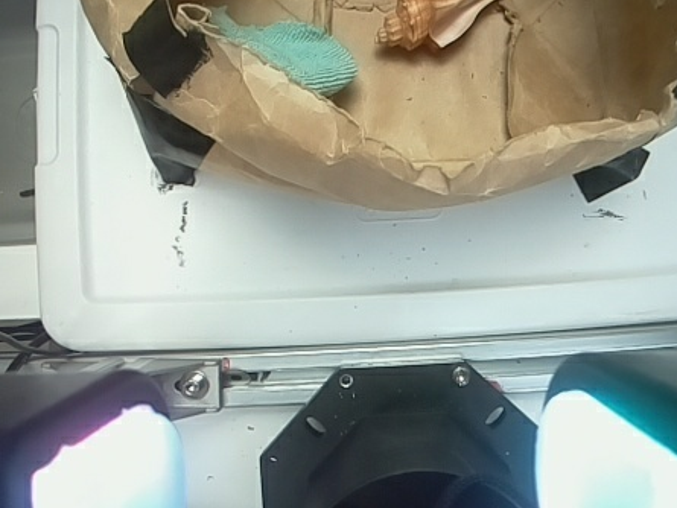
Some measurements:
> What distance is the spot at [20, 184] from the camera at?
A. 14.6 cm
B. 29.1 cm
B
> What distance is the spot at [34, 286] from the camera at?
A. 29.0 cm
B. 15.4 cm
A
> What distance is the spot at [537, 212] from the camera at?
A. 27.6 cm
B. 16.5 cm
A
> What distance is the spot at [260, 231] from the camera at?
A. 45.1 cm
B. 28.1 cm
B
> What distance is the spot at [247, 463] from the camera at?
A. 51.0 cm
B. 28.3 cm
B
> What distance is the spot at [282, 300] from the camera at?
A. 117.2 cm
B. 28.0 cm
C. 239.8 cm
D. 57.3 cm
B
